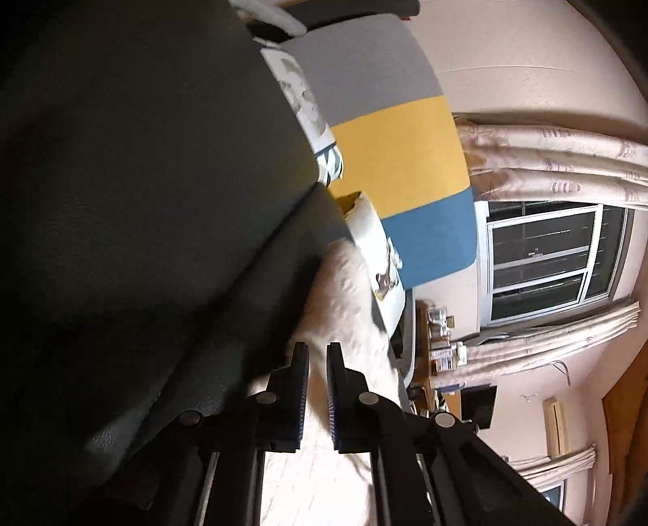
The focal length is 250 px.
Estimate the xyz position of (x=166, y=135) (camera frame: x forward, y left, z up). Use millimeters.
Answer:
(117, 97, 94)

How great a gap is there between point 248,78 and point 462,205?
937 mm

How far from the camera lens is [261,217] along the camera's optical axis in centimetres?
19.8

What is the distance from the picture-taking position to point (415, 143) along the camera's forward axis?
2.366ft

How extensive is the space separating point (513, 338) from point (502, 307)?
25.3cm

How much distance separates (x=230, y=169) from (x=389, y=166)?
2.477ft

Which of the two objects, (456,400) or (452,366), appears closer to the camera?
(452,366)

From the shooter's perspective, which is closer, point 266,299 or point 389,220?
point 266,299

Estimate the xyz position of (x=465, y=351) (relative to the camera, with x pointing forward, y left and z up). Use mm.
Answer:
(1428, -992, -463)

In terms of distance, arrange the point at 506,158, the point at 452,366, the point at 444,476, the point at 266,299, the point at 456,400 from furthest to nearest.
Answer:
the point at 456,400 → the point at 452,366 → the point at 506,158 → the point at 266,299 → the point at 444,476

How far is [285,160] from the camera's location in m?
0.247

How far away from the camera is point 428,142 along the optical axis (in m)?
0.717

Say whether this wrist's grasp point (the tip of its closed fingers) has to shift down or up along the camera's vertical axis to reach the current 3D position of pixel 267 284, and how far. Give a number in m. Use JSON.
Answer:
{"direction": "up", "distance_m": 0.033}

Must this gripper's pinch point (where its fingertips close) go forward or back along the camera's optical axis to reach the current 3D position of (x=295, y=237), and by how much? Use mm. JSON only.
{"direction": "forward", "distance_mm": 108}

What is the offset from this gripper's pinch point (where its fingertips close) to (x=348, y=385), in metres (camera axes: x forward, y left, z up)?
(-0.037, -0.012, -0.006)

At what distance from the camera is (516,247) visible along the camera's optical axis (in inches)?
45.85

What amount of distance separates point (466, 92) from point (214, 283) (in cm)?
121.8

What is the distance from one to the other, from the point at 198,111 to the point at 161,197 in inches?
3.32

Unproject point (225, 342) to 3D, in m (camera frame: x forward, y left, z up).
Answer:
(0.140, 0.056, -0.036)

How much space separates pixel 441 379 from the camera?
1612 mm

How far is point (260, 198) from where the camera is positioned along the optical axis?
0.201m

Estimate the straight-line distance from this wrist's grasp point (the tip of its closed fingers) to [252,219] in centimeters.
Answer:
11.5

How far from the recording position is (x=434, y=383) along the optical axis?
1629 millimetres

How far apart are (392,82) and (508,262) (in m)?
1.268

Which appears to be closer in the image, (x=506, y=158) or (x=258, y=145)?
(x=258, y=145)

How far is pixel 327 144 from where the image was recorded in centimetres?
59.8

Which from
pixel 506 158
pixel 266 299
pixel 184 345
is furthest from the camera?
pixel 506 158
